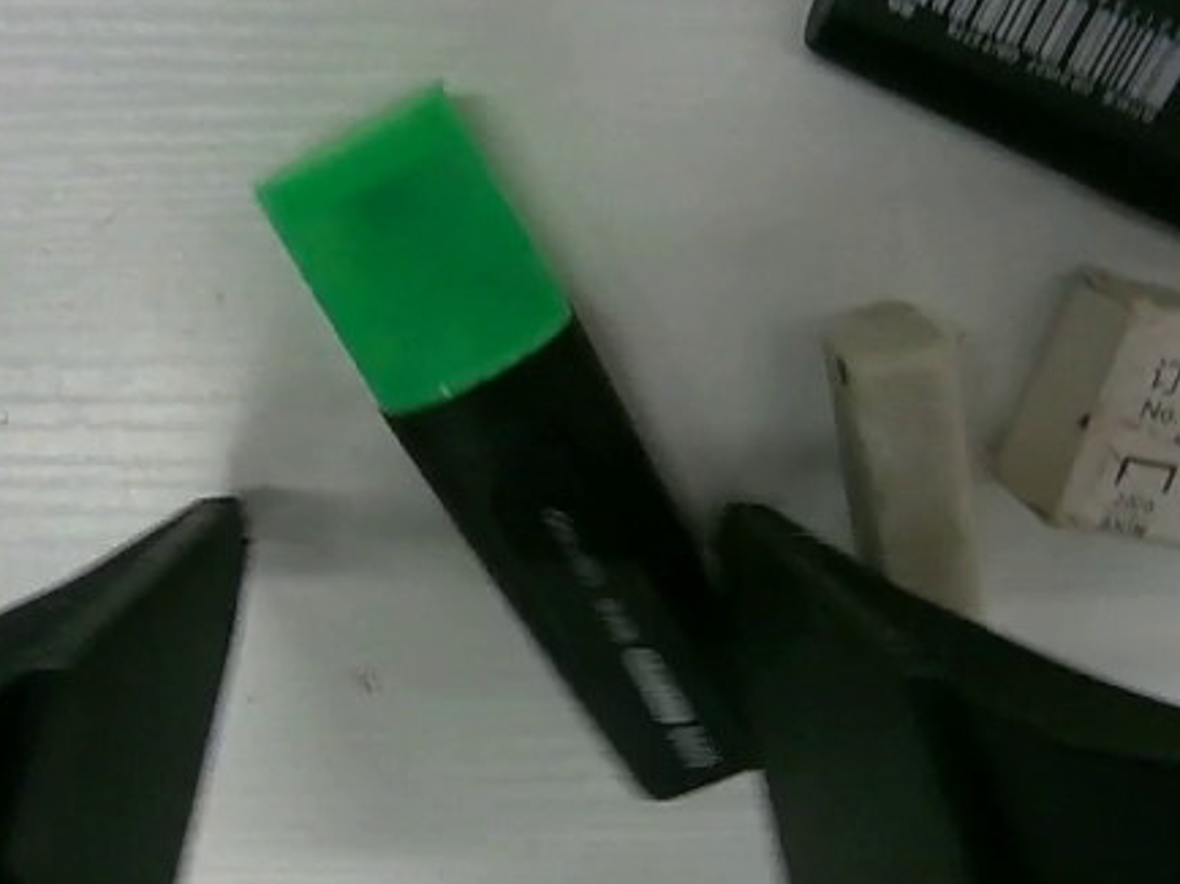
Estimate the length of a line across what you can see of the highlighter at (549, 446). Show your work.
Actual size ≈ 2.5 cm
Endpoints: (447, 507), (620, 405)
Size in pixels = √((620 - 447)² + (507 - 405)²) = 201 px
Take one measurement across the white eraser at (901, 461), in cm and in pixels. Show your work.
Actual size ≈ 1.4 cm
Endpoints: (845, 468), (966, 453)
Size in pixels = √((966 - 845)² + (468 - 453)²) = 122 px
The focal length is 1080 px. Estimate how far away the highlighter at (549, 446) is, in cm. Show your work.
Depth = focal length × actual size / size in pixels = 1080 × 2.5 / 201 = 13.4 cm
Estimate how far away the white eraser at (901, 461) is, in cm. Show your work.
Depth = focal length × actual size / size in pixels = 1080 × 1.4 / 122 = 12.4 cm
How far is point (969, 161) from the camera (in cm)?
12.9
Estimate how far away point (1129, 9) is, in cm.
11.1
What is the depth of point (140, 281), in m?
0.140
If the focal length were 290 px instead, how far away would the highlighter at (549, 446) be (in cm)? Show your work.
Depth = focal length × actual size / size in pixels = 290 × 2.5 / 201 = 3.6 cm
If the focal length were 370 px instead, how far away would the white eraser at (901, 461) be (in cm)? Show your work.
Depth = focal length × actual size / size in pixels = 370 × 1.4 / 122 = 4.2 cm
